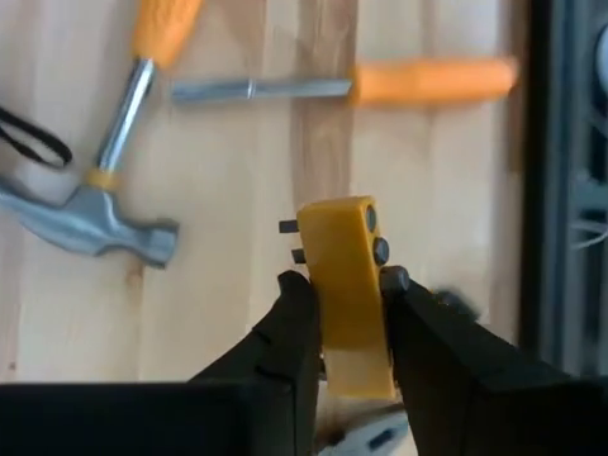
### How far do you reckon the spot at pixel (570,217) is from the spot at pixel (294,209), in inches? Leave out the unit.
5.9

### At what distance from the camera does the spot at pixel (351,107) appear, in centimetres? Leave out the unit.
20.5

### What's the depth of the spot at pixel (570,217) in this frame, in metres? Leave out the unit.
0.215

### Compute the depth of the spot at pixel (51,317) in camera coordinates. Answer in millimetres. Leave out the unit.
174

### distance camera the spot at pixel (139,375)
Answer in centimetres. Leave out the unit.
18.2

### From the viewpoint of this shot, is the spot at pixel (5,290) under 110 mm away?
No

